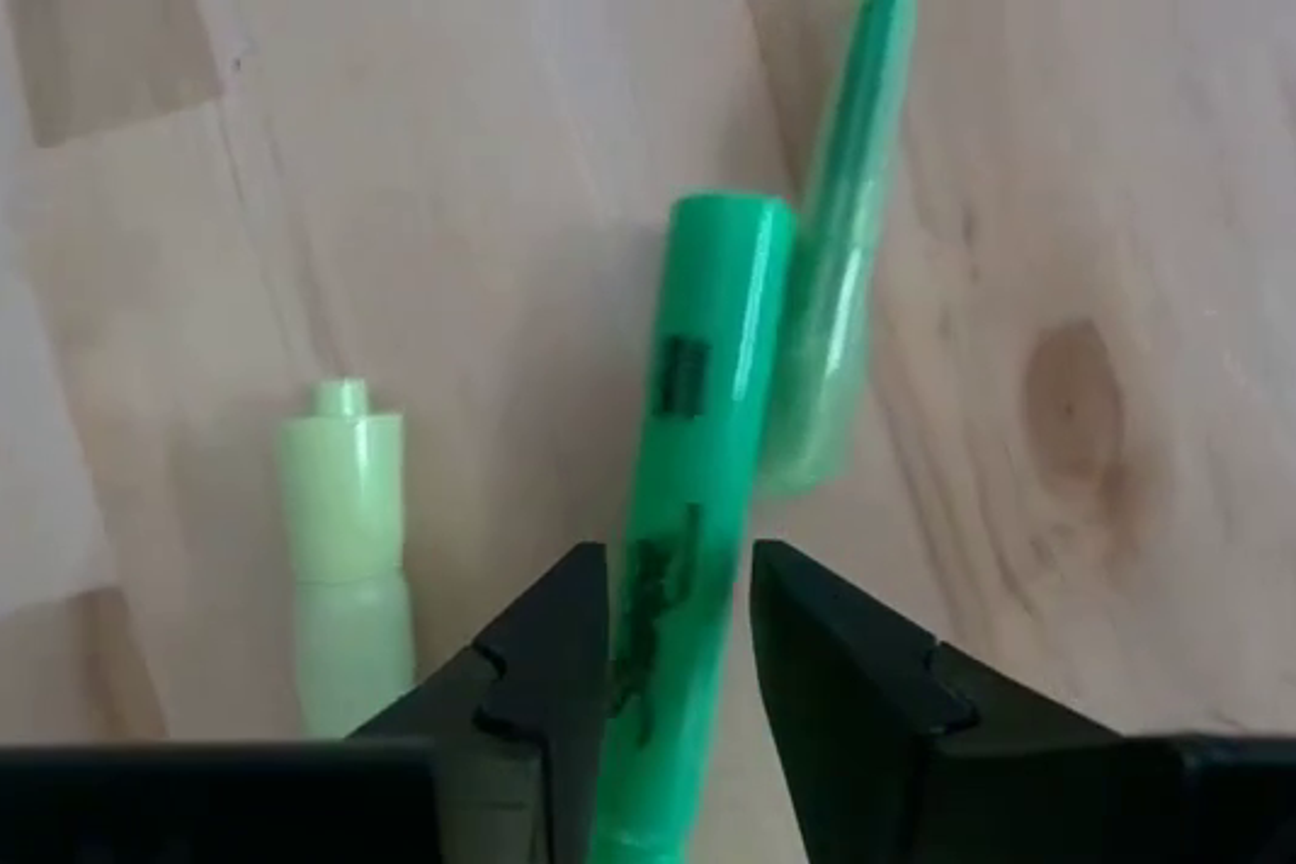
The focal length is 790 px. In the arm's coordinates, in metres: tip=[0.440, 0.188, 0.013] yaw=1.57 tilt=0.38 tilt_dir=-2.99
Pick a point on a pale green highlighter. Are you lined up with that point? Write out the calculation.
Pale green highlighter: at (343, 547)
Going straight down, the gripper lands at: (688, 569)
Error right in the picture ≈ -0.048 m
Error up in the picture ≈ 0.003 m
Picture right, in the arm's axes = (cos(yaw), sin(yaw)) = (cos(1.57), sin(1.57)) = (0.001, 1.000)
Picture up, in the arm's axes = (-sin(yaw), cos(yaw)) = (-1.000, 0.001)
Move = error right × picture right + error up × picture up = -0.048 × (0.001, 1.000) + 0.003 × (-1.000, 0.001) = (-0.003, -0.048) m
New position = tip + move = (0.440, 0.188) + (-0.003, -0.048) = (0.437, 0.140) m
Distance to move = √((-0.003)² + (-0.048)²) = 0.048 m
Lined up (within 0.02 m)? 0.048 ≥ 0.02, so no
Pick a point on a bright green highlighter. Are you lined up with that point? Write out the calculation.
Bright green highlighter: at (695, 413)
Going straight down, the gripper lands at: (688, 569)
Error right in the picture ≈ 0.001 m
Error up in the picture ≈ 0.021 m
Picture right, in the arm's axes = (cos(yaw), sin(yaw)) = (cos(1.57), sin(1.57)) = (0.001, 1.000)
Picture up, in the arm's axes = (-sin(yaw), cos(yaw)) = (-1.000, 0.001)
Move = error right × picture right + error up × picture up = 0.001 × (0.001, 1.000) + 0.021 × (-1.000, 0.001) = (-0.021, 0.001) m
New position = tip + move = (0.440, 0.188) + (-0.021, 0.001) = (0.419, 0.189) m
Distance to move = √((-0.021)² + 0.001²) = 0.021 m
Lined up (within 0.02 m)? 0.021 ≥ 0.02, so no
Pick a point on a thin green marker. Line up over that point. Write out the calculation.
Thin green marker: at (840, 222)
Going straight down, the gripper lands at: (688, 569)
Error right in the picture ≈ 0.023 m
Error up in the picture ≈ 0.050 m
Picture right, in the arm's axes = (cos(yaw), sin(yaw)) = (cos(1.57), sin(1.57)) = (0.001, 1.000)
Picture up, in the arm's axes = (-sin(yaw), cos(yaw)) = (-1.000, 0.001)
Move = error right × picture right + error up × picture up = 0.023 × (0.001, 1.000) + 0.050 × (-1.000, 0.001) = (-0.050, 0.023) m
New position = tip + move = (0.440, 0.188) + (-0.050, 0.023) = (0.390, 0.211) m
Distance to move = √((-0.050)² + 0.023²) = 0.055 m
Lined up already (within 0.02 m)? 0.055 ≥ 0.02, so no
